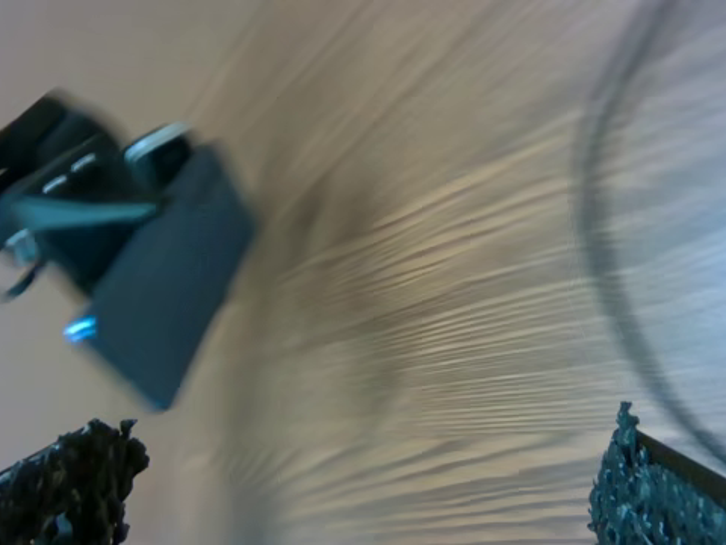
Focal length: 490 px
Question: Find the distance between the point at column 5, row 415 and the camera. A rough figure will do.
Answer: 83 centimeters

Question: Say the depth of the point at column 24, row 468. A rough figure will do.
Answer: 7 centimeters

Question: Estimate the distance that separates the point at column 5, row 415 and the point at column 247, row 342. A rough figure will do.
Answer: 59 centimeters

